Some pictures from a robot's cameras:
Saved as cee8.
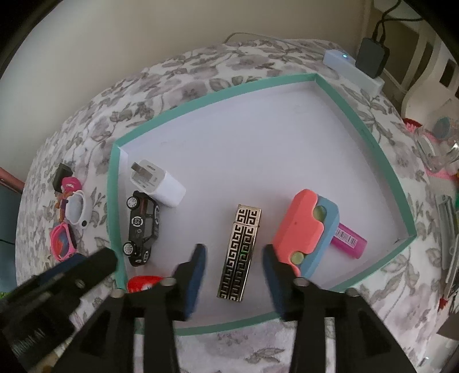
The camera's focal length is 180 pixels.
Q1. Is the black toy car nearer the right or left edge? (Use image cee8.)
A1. left

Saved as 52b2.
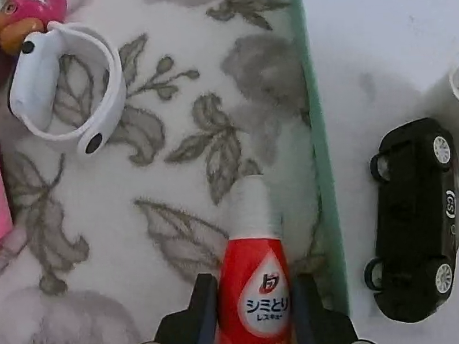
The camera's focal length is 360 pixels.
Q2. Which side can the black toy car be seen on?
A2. right

